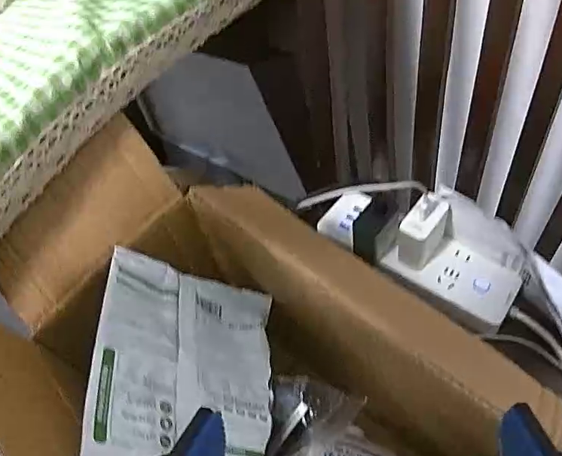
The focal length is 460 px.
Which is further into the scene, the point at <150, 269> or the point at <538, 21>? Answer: The point at <538, 21>
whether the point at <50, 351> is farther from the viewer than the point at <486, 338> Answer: No
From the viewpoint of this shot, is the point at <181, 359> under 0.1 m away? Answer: No
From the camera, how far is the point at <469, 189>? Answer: 0.412 m
